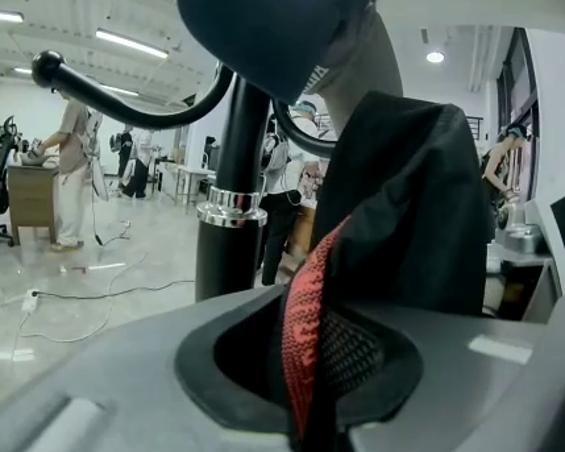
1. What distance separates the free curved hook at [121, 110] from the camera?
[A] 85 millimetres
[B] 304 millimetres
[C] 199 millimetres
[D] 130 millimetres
[A]
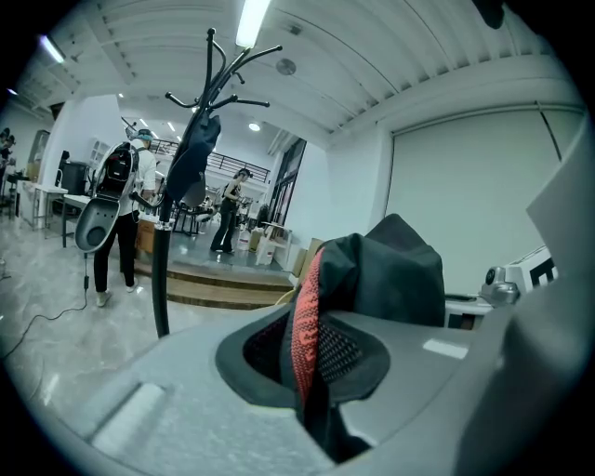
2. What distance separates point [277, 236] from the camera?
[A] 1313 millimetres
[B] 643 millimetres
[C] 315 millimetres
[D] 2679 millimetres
[D]
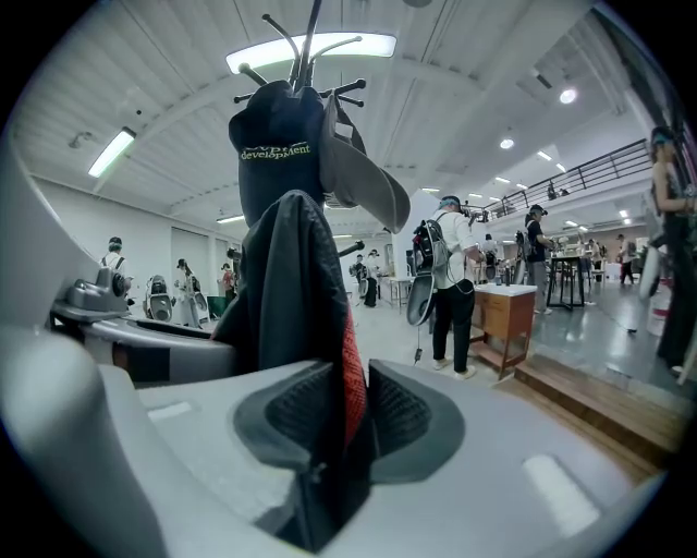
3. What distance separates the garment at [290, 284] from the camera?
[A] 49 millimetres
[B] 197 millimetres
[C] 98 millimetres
[C]
